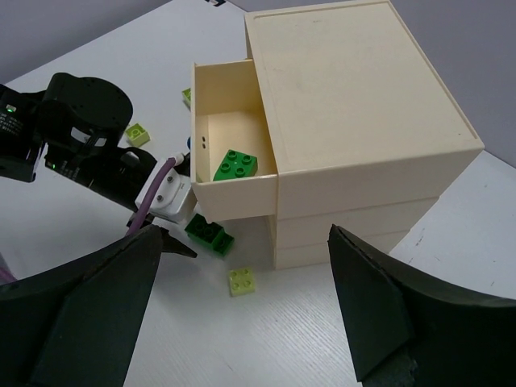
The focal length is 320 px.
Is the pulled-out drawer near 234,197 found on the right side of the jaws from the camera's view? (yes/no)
No.
